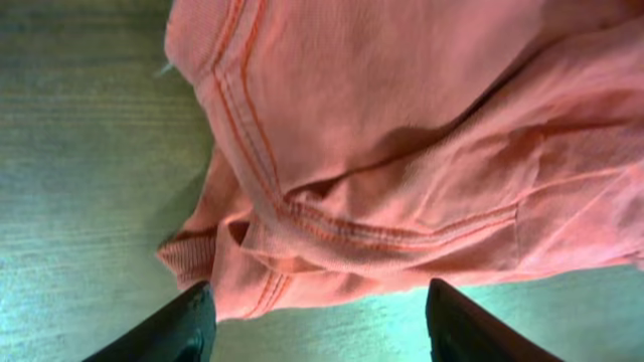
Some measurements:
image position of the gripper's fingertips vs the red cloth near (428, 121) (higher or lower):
lower
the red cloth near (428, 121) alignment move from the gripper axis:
right 4.3 cm, then up 3.6 cm
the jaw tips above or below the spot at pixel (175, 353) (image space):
above
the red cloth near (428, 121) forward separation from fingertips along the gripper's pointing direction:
5.9 cm
